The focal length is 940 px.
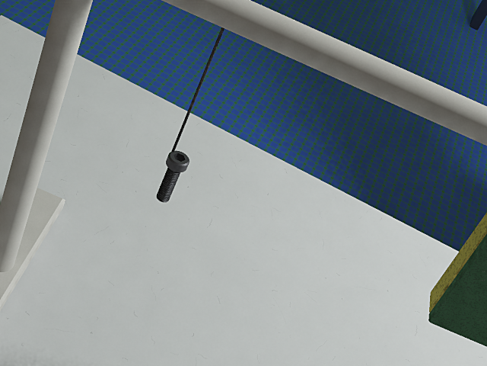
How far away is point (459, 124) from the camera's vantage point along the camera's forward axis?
466 mm

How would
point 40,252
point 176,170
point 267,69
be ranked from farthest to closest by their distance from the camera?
point 267,69 > point 40,252 > point 176,170

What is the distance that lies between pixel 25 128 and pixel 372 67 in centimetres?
19.8

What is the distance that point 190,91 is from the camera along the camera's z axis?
2272mm

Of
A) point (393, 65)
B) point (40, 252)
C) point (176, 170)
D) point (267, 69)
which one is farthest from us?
point (267, 69)

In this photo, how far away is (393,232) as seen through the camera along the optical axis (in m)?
0.80

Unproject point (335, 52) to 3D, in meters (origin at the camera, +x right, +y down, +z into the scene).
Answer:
(0.045, -0.064, 0.460)

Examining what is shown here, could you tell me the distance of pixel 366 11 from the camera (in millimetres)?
2941

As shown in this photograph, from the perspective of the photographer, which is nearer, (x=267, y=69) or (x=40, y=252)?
(x=40, y=252)

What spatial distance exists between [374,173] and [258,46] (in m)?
0.51

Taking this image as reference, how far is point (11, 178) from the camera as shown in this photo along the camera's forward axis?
55.0 cm

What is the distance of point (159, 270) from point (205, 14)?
0.25m

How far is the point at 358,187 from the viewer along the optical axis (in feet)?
7.31

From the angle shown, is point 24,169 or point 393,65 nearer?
point 393,65

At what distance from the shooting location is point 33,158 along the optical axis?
537 millimetres

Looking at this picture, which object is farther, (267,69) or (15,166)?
(267,69)

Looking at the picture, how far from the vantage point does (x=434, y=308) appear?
0.52m

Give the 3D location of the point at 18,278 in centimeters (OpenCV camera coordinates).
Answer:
(-14.5, 6.1, 60.5)

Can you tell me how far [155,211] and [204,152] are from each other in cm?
9.5

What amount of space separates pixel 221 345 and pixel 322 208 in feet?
0.63

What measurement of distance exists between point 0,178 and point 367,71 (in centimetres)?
32.3

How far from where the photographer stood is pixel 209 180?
29.85 inches

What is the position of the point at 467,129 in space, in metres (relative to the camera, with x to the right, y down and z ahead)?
(0.111, -0.027, 0.466)
